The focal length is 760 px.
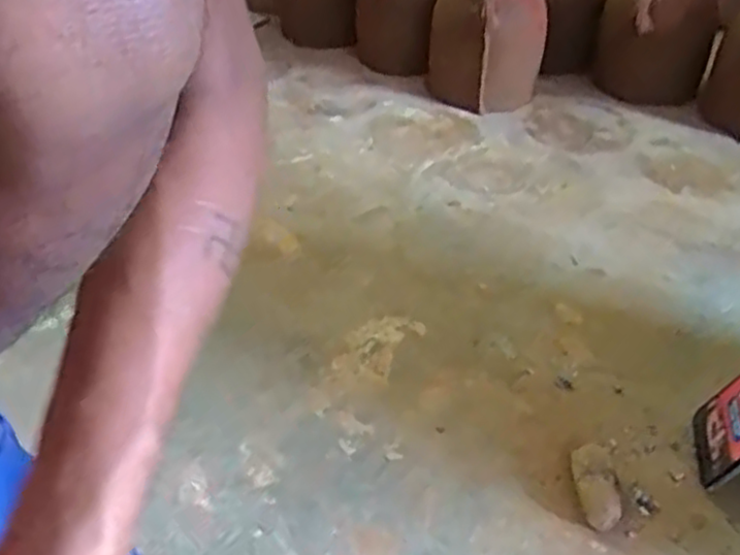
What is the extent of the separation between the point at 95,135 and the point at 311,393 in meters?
0.411

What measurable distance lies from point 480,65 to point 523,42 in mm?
67

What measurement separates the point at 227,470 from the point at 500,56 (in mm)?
647

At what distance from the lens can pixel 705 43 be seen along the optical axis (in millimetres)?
1021

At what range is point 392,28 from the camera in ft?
3.441

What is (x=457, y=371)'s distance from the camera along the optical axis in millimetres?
616

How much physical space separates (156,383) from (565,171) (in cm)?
64.1

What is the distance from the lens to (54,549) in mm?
296

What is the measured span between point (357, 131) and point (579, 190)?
272 millimetres

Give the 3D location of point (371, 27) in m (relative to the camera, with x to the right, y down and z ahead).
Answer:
(0.001, -0.351, 1.068)

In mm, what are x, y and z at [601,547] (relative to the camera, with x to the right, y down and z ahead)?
(148, 172, 491)

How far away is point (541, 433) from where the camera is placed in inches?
22.24

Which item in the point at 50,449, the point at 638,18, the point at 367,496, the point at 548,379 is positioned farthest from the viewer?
the point at 638,18

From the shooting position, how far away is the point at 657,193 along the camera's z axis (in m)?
0.843

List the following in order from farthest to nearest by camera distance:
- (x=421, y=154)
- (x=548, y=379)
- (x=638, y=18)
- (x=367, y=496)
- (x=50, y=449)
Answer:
1. (x=638, y=18)
2. (x=421, y=154)
3. (x=548, y=379)
4. (x=367, y=496)
5. (x=50, y=449)

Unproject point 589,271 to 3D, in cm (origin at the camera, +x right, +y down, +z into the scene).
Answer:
(20.8, -0.5, 72.3)

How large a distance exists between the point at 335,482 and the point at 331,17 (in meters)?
0.778

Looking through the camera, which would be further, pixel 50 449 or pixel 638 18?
pixel 638 18

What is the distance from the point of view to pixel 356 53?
1.108 meters

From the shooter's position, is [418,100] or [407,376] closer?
[407,376]

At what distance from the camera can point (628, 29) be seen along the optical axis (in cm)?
101.8

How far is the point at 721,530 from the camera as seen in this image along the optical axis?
501 mm

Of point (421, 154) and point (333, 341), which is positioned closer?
point (333, 341)
